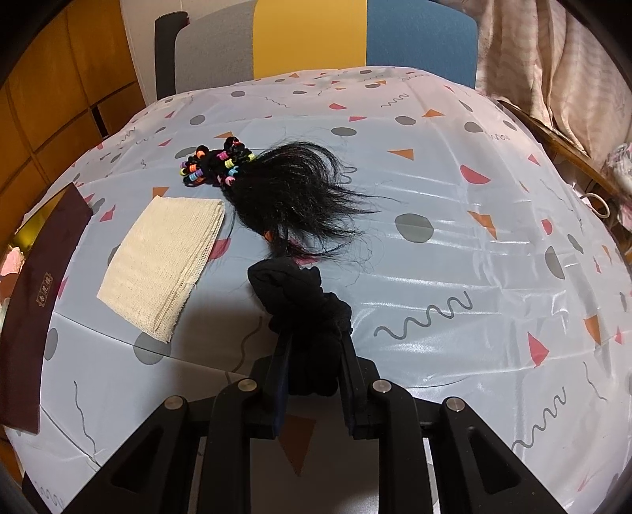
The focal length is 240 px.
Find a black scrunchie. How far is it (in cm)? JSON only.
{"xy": [303, 312], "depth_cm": 10.9}
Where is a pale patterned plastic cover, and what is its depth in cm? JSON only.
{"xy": [454, 245], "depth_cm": 15.6}
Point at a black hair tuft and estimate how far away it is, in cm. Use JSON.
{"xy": [292, 198], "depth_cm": 15.2}
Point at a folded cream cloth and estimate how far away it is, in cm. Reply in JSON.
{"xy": [161, 265], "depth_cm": 13.9}
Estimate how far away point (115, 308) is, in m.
0.125
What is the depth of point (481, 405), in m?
0.096
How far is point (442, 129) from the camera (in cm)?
24.4
